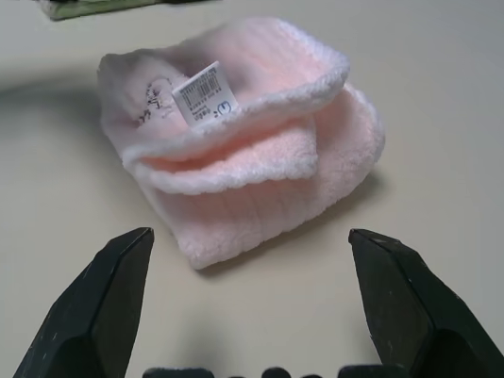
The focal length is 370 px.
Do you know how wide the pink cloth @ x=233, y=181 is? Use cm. My estimate is 12.2 centimetres.
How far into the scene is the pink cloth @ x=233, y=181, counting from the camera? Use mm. About 163 millimetres.
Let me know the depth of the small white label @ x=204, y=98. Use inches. 6.6 inches, roughly.
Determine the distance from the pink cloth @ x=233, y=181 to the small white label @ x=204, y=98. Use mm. Somewhere around 40 millimetres.
